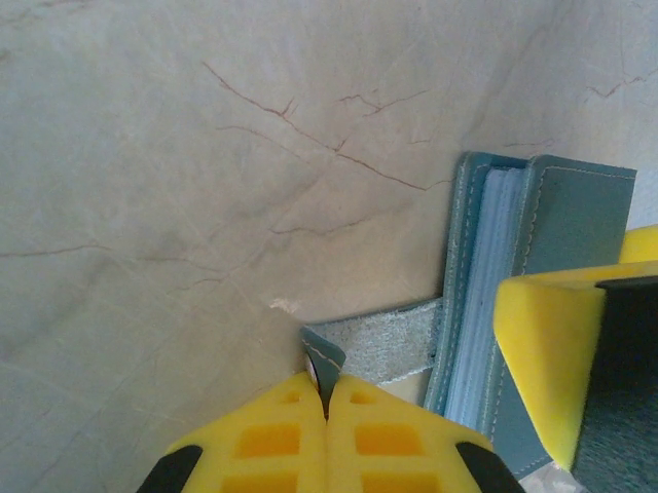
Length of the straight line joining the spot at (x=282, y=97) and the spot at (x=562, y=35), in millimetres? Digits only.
106
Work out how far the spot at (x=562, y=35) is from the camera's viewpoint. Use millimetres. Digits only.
126
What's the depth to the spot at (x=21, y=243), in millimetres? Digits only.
55
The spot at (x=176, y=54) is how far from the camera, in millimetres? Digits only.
62
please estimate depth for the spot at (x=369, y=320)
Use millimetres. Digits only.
100
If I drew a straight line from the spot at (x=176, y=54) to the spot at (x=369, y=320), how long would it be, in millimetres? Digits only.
70
